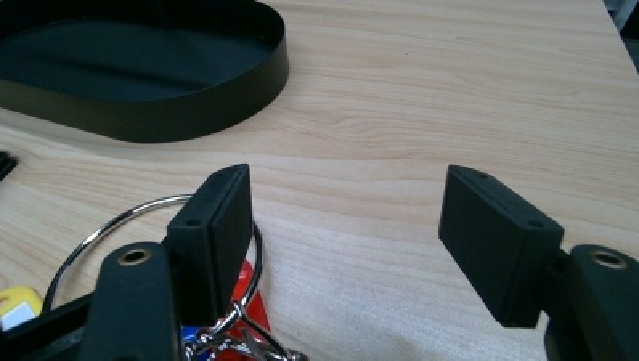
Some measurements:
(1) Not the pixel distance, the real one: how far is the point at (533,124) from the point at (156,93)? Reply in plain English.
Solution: The distance is about 25.0 cm.
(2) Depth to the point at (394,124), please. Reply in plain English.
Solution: Roughly 21.3 cm.
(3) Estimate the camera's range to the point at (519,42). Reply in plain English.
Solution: Roughly 27.9 cm from the viewpoint.
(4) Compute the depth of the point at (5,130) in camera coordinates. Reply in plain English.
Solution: Looks like 22.6 cm.
